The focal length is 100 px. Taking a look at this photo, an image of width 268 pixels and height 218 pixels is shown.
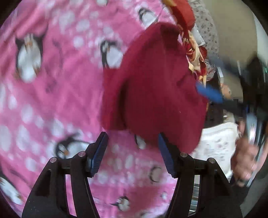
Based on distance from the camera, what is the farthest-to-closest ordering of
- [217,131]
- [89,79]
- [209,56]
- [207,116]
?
1. [207,116]
2. [209,56]
3. [217,131]
4. [89,79]

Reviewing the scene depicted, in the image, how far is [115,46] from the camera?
0.10 m

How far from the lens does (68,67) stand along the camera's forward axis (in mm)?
69

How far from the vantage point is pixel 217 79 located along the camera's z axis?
1.01 m

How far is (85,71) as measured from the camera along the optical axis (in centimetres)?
8.2

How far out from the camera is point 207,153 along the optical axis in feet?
2.00

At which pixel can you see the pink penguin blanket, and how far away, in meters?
[55,86], 0.063 meters

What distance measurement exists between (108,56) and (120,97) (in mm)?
48

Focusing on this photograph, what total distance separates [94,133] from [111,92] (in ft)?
0.14

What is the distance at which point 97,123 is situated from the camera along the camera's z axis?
0.312ft

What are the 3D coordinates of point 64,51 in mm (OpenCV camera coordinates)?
(-58, -50, 63)

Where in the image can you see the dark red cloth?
[156, 86]

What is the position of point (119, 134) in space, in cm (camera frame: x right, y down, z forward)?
(-1.5, 2.9, 11.7)

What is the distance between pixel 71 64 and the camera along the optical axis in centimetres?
7.1

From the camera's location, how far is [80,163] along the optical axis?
0.190 ft

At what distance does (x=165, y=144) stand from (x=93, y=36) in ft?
0.42

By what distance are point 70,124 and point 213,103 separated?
1.45 metres

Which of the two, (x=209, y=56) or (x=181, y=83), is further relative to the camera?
(x=209, y=56)

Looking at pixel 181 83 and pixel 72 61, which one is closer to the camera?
pixel 72 61
